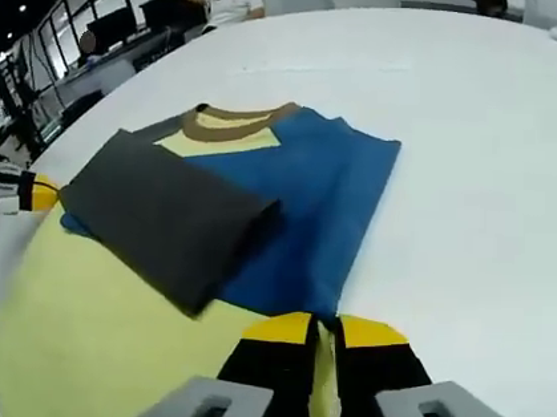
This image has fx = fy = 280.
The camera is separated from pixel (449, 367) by 9.2 centimetres.
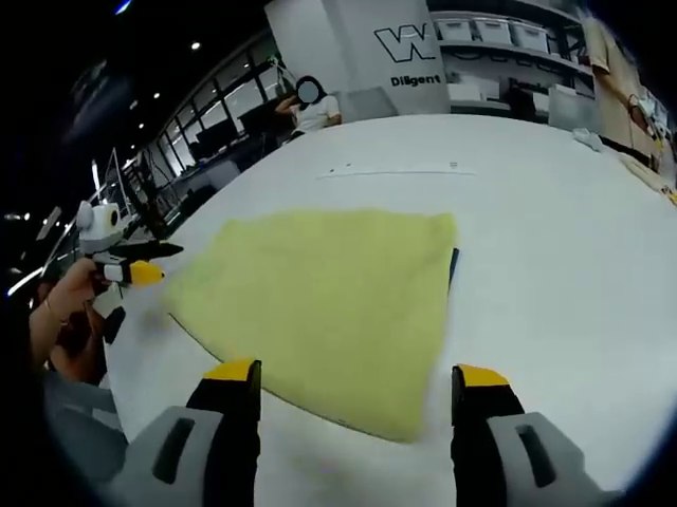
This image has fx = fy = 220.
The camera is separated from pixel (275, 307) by 19.4 centimetres.
